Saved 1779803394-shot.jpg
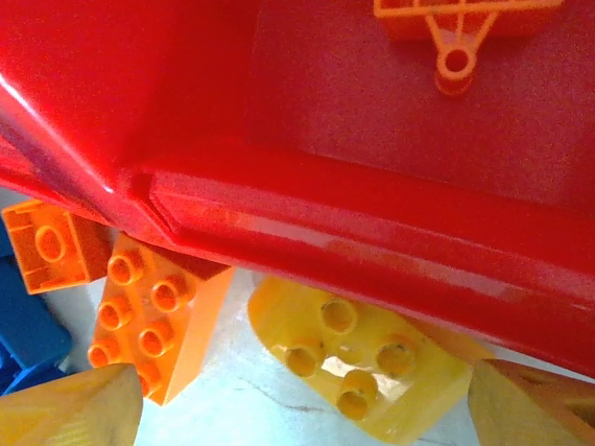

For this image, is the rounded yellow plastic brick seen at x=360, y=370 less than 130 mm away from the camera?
Yes.
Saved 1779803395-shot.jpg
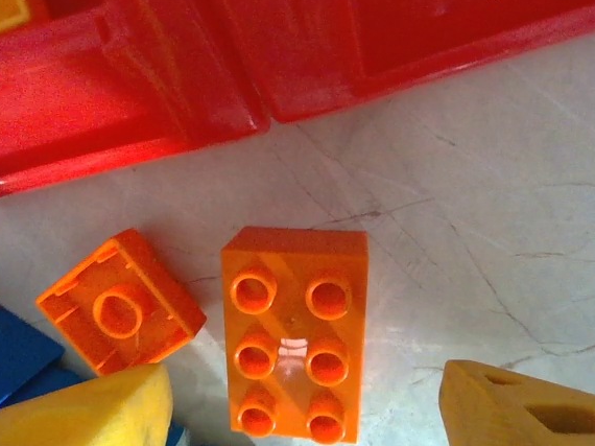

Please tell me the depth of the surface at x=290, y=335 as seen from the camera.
Close to 90 mm.
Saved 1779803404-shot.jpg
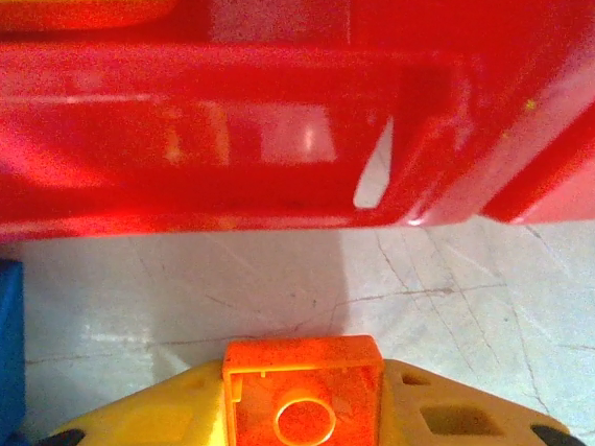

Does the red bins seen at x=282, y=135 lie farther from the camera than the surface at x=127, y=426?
No.
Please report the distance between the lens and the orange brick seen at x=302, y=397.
Around 81 mm.
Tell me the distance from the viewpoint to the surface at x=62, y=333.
The camera is 88 mm from the surface at x=62, y=333.
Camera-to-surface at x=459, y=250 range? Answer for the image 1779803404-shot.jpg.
Approximately 93 mm.
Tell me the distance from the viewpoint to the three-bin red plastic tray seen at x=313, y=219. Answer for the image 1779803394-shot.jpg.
It's about 71 mm away.
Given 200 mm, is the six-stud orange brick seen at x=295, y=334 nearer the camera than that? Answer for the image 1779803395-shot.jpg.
Yes.
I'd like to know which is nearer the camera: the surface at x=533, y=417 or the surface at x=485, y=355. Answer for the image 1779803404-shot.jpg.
The surface at x=533, y=417 sits closer.
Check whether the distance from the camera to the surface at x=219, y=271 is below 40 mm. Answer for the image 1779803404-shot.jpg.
No.
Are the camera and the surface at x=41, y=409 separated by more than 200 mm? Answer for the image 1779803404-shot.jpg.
No.
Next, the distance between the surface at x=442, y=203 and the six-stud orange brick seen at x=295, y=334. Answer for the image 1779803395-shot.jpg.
The distance is about 46 mm.
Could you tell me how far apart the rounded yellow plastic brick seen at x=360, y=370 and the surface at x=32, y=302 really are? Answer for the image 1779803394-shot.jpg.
Looks like 131 mm.
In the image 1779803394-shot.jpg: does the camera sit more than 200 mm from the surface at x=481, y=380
No.
